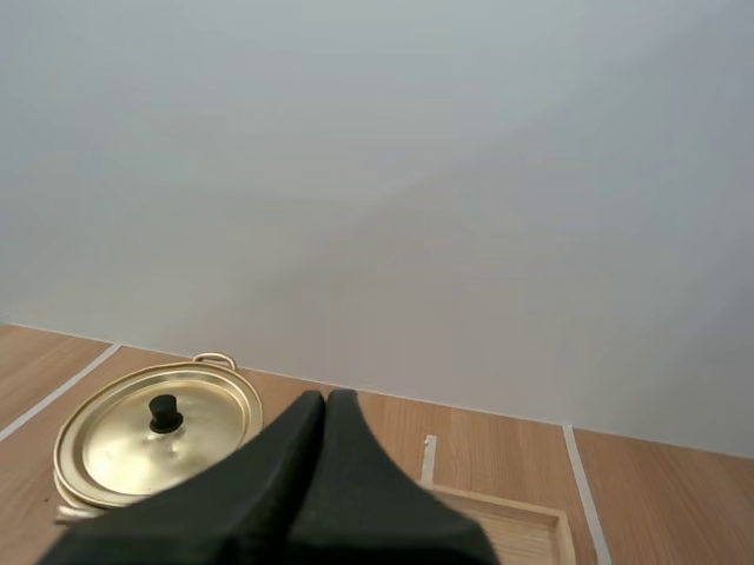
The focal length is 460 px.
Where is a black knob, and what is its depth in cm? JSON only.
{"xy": [163, 406], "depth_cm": 39.2}
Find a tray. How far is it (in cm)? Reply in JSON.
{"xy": [530, 534], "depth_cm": 41.2}
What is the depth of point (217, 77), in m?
0.463
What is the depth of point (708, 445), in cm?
54.0
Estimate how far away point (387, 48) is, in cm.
42.4
